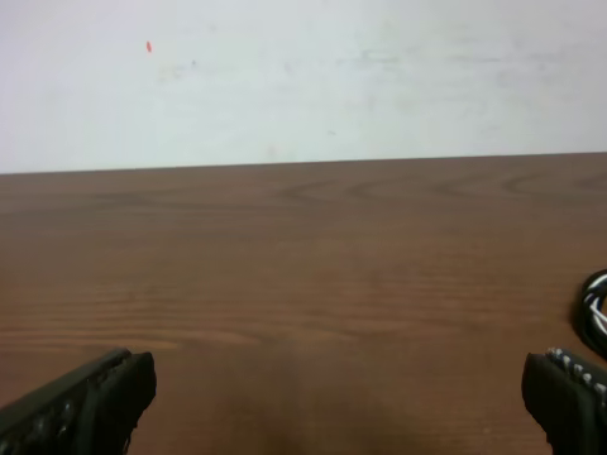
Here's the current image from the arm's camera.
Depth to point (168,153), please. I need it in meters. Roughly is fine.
Around 0.62 meters.

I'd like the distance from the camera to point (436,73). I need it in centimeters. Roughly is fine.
Around 55 centimeters.

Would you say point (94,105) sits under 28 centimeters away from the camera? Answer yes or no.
No.

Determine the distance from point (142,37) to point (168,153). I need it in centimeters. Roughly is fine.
Around 16 centimeters.

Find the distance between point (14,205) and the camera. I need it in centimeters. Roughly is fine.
Around 55 centimeters.

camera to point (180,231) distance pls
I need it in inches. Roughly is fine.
Around 19 inches.

